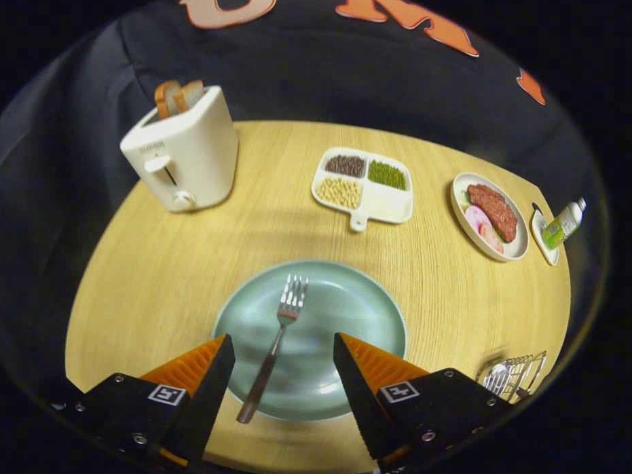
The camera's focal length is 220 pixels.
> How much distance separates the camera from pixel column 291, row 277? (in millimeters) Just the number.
247
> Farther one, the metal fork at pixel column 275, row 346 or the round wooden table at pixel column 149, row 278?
round wooden table
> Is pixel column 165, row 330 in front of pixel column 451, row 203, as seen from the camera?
Yes.
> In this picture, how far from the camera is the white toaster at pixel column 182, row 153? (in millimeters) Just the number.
206
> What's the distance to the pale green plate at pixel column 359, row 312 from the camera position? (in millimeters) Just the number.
237
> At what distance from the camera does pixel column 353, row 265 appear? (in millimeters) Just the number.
282
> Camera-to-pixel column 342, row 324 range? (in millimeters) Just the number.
230
